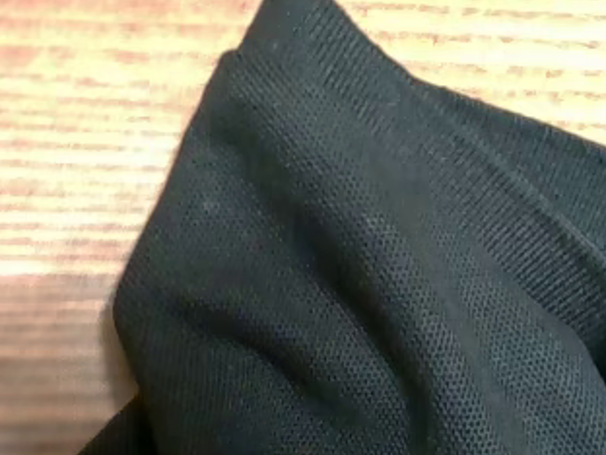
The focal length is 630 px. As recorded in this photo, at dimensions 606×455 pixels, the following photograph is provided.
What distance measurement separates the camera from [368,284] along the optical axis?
0.349 ft

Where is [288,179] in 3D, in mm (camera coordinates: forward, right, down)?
(114, -3, -8)

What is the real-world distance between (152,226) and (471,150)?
6.3cm

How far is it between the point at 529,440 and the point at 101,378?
0.233 feet

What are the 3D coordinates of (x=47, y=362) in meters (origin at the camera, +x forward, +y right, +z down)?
(0.100, -0.041, 0.022)

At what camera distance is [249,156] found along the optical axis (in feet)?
0.384

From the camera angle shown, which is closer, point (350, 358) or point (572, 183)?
point (350, 358)

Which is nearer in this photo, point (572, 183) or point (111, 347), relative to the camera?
point (111, 347)

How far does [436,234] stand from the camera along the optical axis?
11.5cm

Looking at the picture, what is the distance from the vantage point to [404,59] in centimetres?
13.8

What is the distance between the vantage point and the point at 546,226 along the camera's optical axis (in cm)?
11.9

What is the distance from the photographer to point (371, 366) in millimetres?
104

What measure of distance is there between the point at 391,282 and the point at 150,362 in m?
0.042

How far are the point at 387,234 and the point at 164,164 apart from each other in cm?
4.3

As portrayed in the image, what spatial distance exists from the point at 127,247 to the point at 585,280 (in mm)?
84

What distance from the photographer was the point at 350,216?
0.360 feet

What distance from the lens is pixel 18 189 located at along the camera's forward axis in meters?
0.110

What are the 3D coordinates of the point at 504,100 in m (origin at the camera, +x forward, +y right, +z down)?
(0.139, 0.044, -0.028)

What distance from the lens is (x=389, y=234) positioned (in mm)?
109
